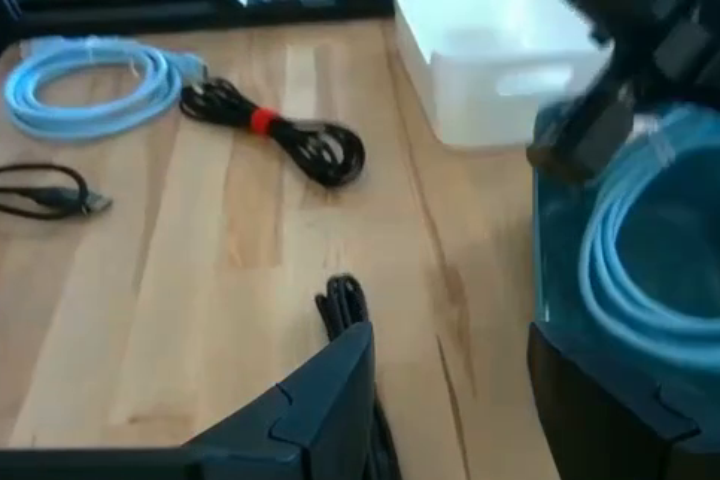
Q1. In the camera image, which side of the white bin at pixel [494, 60] is the hand on: right or left?
A1. Left.

Q2. Seen from the wrist camera, is moving the red strap at pixel [261, 117] toward the white bin at pixel [494, 60] a move to the right or to the left?
A2. Right.

